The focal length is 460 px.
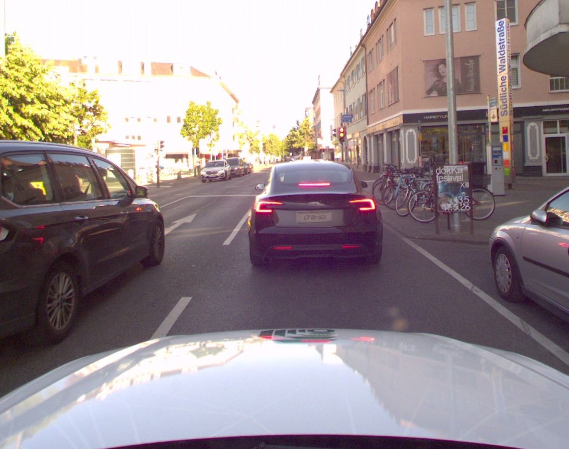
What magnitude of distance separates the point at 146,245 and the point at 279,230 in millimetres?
1833

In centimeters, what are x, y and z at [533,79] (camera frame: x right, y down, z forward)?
(1341, -769, 2379)

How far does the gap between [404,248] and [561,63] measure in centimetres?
812

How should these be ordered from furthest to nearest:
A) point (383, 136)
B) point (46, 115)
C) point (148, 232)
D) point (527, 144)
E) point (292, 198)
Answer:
1. point (383, 136)
2. point (527, 144)
3. point (46, 115)
4. point (148, 232)
5. point (292, 198)

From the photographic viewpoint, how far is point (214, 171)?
33.2m

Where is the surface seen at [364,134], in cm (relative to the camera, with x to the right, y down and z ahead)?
(732, -813, 4116)

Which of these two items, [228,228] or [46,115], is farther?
[46,115]

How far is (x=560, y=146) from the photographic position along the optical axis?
25.9 metres

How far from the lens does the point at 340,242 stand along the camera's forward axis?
19.3 ft

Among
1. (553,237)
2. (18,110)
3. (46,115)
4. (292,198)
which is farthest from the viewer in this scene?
(46,115)

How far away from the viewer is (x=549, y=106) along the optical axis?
23685 mm

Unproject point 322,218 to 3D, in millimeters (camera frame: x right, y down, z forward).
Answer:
(484, -97, 5906)

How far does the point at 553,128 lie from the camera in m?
24.2

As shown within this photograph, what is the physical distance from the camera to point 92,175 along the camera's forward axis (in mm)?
5114

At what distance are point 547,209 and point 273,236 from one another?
3.11 metres

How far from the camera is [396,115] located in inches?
1105

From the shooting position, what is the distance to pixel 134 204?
5954mm

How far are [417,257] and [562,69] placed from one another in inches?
372

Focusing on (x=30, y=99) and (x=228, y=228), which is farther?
(x=30, y=99)

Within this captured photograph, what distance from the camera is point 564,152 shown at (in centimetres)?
2512

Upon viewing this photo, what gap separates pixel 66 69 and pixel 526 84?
71.6 m

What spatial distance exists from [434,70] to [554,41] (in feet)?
57.3

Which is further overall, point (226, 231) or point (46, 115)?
point (46, 115)
